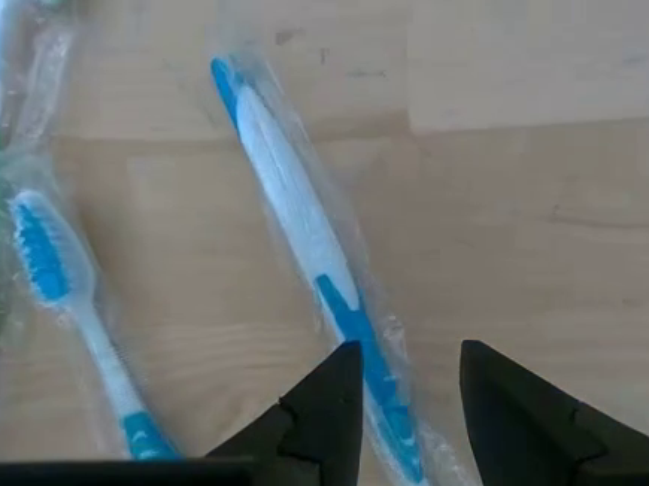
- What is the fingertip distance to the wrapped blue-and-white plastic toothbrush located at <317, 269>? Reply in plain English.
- 0.038 metres away.
